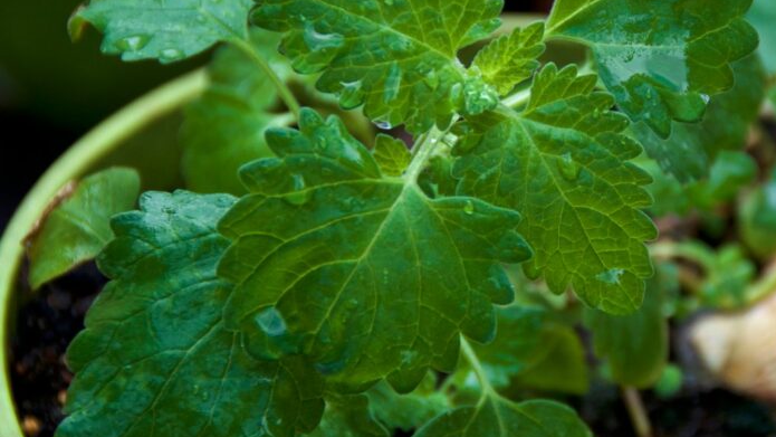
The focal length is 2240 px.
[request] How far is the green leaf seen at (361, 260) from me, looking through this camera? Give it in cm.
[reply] 27.7 cm.
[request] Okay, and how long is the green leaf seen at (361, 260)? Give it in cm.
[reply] 3.6 cm.
